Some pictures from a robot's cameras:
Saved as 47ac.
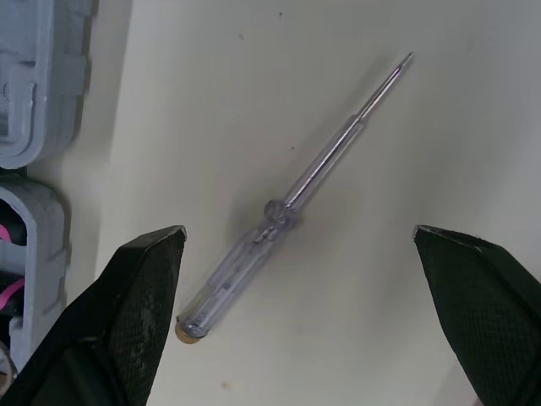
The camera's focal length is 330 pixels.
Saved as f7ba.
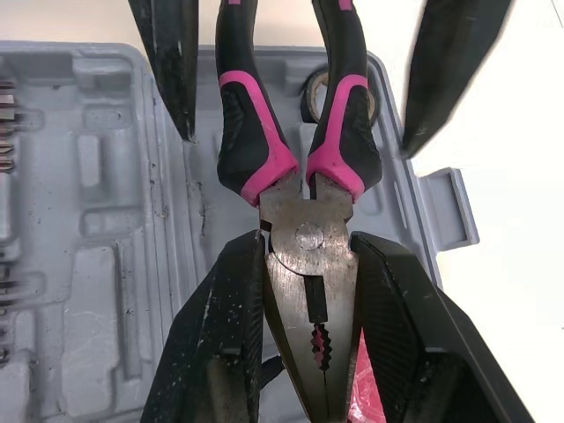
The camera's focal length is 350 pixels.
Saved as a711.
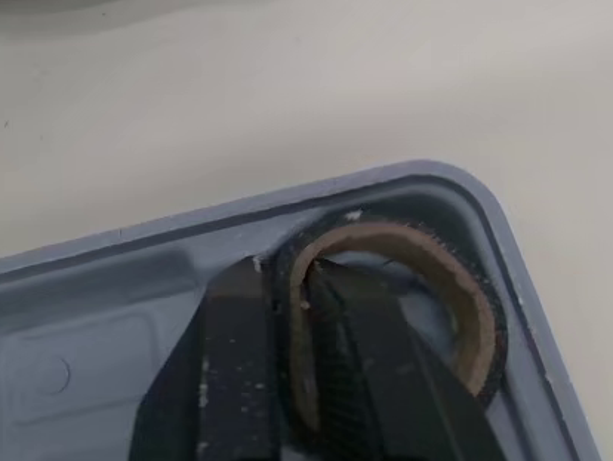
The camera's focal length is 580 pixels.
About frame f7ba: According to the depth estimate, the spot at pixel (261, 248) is 8.7 cm from the camera.
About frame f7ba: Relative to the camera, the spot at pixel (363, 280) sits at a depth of 8.5 cm.
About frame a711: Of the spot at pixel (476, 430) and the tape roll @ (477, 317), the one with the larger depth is the tape roll @ (477, 317).
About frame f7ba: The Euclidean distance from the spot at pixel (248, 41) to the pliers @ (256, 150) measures 4.2 cm.
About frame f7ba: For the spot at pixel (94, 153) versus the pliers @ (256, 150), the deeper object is the spot at pixel (94, 153).
